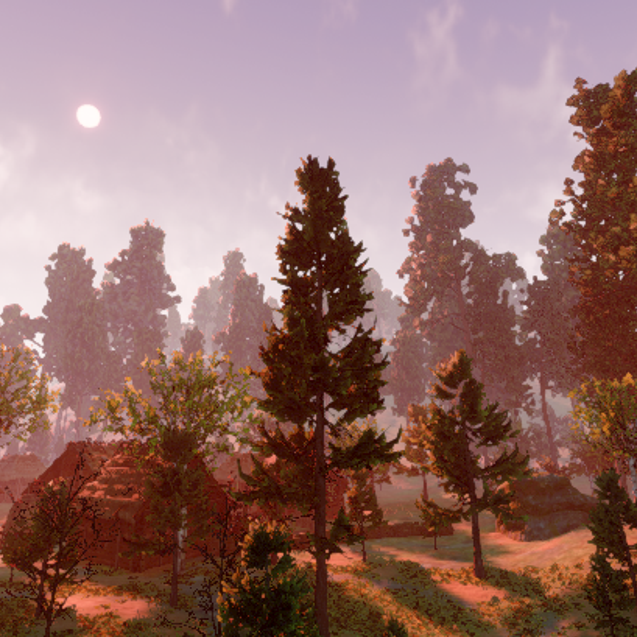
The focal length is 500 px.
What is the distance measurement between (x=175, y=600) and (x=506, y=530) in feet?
95.4

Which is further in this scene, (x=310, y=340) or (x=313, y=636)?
(x=310, y=340)

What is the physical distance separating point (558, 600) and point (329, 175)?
26.3 meters

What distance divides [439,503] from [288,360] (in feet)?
140

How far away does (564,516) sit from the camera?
4011 centimetres

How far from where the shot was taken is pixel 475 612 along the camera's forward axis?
28.4 meters

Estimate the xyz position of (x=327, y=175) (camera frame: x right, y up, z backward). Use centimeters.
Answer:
(44, 817, -2788)

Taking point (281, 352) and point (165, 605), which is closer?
point (281, 352)

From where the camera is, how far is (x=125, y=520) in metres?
34.1

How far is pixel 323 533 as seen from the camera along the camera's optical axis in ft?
81.2

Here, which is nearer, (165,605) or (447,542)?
(165,605)

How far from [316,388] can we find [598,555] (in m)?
13.7

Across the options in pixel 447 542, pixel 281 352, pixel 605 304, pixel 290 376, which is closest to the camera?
pixel 281 352

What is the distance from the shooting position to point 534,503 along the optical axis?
136ft

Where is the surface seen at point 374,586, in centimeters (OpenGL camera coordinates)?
(325, -1609, -3125)

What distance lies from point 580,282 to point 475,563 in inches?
1428

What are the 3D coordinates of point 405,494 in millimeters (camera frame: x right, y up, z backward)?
(12497, -25636, -75490)

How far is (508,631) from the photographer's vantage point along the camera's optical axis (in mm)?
26122

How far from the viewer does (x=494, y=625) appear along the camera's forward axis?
87.9 feet

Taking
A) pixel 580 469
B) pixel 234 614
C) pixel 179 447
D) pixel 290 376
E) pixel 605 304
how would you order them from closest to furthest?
pixel 234 614
pixel 290 376
pixel 179 447
pixel 605 304
pixel 580 469

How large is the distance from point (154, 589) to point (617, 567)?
2657cm

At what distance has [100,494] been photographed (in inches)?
1434

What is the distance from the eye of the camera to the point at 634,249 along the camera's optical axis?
42247mm
